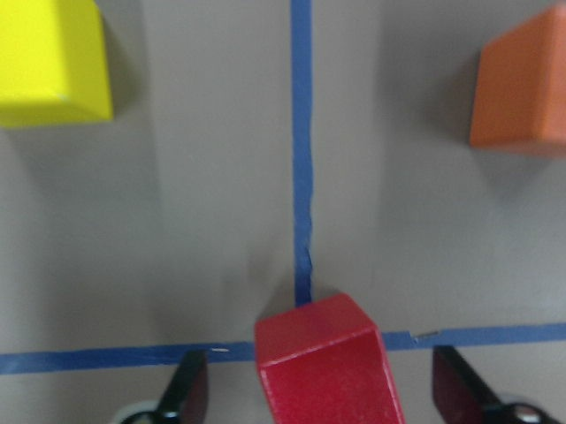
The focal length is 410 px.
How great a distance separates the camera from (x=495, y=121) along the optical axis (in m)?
0.18

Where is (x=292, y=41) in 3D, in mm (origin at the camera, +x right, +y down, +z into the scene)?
(3, -79, 188)

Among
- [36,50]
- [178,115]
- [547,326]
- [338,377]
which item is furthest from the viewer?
[547,326]

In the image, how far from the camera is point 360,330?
0.513 feet

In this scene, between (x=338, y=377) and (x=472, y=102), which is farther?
(x=472, y=102)

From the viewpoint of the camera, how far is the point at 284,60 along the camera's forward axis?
0.620ft

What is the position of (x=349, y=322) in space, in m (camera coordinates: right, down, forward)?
(0.026, 0.044, 0.164)

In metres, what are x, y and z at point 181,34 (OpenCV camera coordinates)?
(-0.046, -0.080, 0.182)

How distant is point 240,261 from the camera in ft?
0.65

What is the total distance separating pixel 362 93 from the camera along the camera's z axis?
19.4cm

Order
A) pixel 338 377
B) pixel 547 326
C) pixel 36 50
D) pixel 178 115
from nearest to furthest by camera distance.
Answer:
pixel 36 50 < pixel 338 377 < pixel 178 115 < pixel 547 326

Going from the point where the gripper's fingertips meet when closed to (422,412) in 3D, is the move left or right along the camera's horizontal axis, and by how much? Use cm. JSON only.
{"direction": "right", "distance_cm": 3.2}

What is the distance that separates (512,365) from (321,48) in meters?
0.19

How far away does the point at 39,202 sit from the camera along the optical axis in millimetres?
185

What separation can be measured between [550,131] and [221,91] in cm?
13.6

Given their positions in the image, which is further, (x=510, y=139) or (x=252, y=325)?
(x=252, y=325)

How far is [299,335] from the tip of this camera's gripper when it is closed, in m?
0.01

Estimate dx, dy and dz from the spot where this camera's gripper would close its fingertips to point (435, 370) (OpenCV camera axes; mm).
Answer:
(37, -6, -25)

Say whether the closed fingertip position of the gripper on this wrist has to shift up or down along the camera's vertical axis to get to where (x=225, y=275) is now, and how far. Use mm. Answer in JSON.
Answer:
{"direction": "up", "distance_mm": 28}

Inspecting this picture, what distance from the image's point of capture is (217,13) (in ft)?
0.60

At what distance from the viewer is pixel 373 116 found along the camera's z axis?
0.20m

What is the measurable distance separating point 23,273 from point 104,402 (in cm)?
7.2

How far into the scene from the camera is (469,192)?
0.20 meters

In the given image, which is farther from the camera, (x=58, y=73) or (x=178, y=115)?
(x=178, y=115)

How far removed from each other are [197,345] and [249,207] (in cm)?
7.2

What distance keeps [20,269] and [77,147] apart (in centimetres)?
6.2

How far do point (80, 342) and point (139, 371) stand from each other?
0.03m
